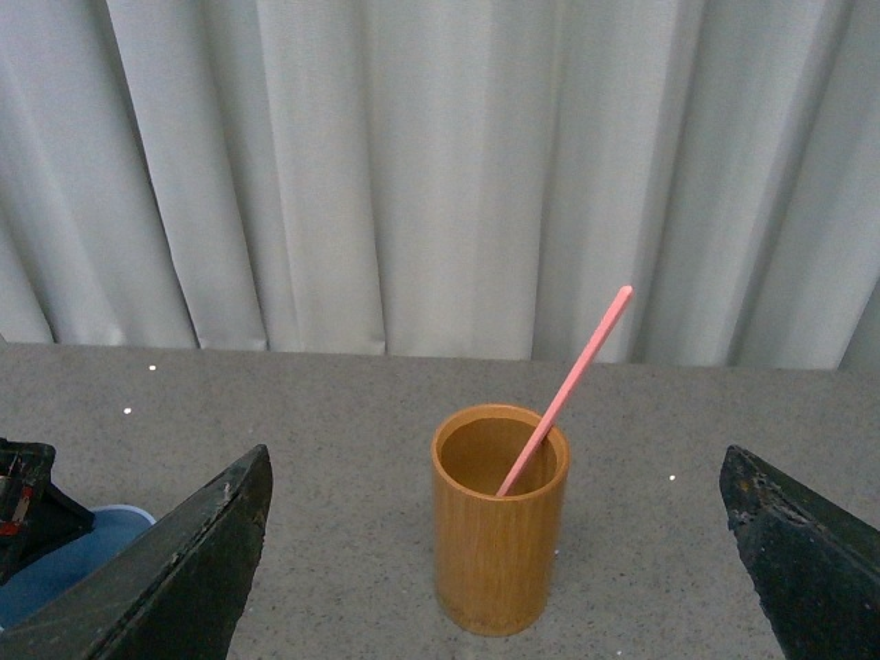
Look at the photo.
Does the blue cup appear on the left or right relative to the tool tip?
left
Distance, please: fingertips to the orange-brown holder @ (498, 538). [millimetres] Leave out the unit.
223
Depth to the blue cup, please. [millimetres] Leave out the unit.
317
